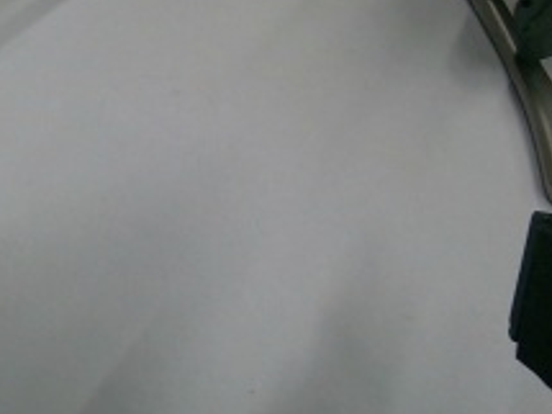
Question: which is deeper the spot at (388,142) or the spot at (245,255)
Answer: the spot at (388,142)

Question: How do the spot at (455,11) and the spot at (391,363) compare, which is closer to the camera?
Answer: the spot at (391,363)

Question: I want to know how far the spot at (206,250) is from the camera.
Answer: 15.6 cm

